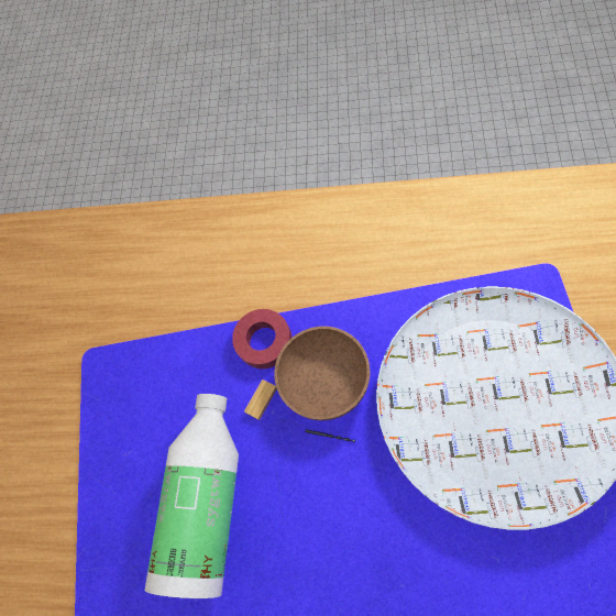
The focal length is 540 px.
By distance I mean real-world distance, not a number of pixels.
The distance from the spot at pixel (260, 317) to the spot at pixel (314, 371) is 82 mm.
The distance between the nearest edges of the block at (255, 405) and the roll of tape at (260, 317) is 13 mm.
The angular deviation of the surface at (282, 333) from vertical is 90°.
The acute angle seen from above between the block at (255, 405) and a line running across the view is 61°.
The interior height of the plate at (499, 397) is 21 mm.
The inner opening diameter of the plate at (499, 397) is 226 mm.
